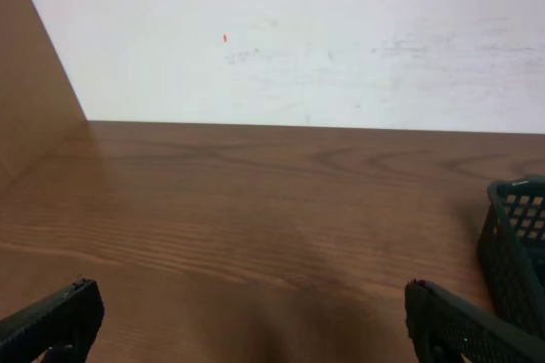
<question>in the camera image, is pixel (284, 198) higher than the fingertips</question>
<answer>yes</answer>
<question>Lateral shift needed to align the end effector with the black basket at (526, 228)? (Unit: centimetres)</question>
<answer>30.7 cm to the right</answer>
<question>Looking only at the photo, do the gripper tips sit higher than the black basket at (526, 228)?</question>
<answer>no</answer>
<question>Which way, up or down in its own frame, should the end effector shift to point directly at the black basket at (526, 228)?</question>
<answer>down</answer>
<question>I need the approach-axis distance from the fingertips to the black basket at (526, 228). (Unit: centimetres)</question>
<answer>approximately 23.1 cm</answer>
